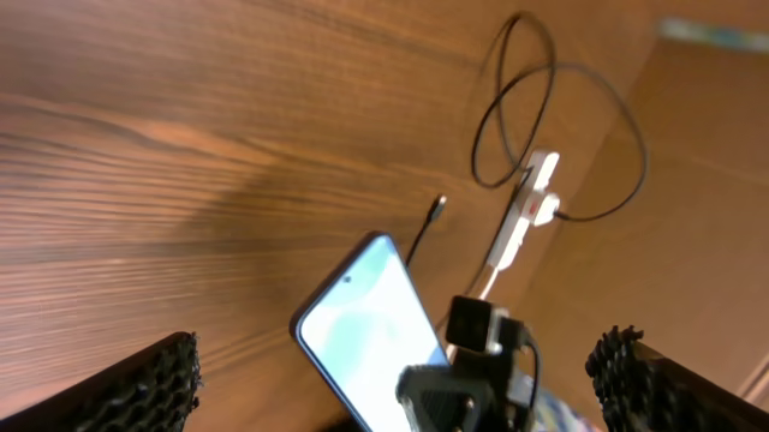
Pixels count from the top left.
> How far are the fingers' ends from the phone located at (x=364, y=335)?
4.7in.
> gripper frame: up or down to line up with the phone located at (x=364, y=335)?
Down.
